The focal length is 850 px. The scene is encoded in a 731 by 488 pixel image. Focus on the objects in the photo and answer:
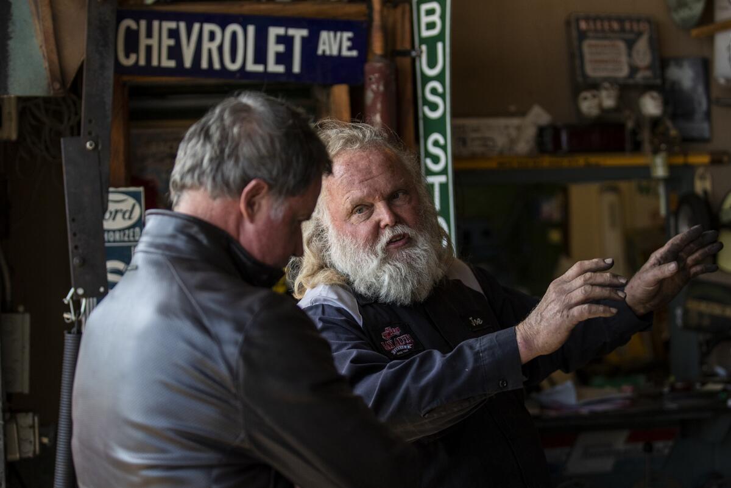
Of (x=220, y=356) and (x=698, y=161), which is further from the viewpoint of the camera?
(x=698, y=161)

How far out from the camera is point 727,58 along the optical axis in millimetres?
5492

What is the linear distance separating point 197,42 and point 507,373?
2455mm

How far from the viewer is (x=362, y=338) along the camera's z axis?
7.43ft

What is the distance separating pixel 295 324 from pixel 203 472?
0.27 m

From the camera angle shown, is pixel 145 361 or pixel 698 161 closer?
pixel 145 361

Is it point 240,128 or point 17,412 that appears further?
point 17,412

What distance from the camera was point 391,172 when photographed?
257 centimetres

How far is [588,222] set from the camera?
24.0 ft

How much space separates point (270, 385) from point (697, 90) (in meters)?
5.06

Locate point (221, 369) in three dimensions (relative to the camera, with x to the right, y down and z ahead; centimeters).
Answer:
(-22, 19, 131)

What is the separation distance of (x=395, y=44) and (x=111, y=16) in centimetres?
141

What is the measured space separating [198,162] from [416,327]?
1.10m

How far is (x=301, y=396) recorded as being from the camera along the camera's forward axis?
1.34 meters

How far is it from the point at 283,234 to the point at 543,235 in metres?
6.19

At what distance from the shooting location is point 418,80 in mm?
4211

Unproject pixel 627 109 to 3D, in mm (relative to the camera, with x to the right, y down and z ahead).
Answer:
(1683, -864, 5441)

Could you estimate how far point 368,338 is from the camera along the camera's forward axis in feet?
7.54

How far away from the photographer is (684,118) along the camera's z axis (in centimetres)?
562

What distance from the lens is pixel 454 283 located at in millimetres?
2635

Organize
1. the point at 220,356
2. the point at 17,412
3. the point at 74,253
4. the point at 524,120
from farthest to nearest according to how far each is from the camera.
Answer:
the point at 524,120 > the point at 17,412 > the point at 74,253 > the point at 220,356

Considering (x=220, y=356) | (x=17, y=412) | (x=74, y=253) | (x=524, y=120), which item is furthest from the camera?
(x=524, y=120)

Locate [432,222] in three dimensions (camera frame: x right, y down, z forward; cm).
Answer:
(22, -7, 271)
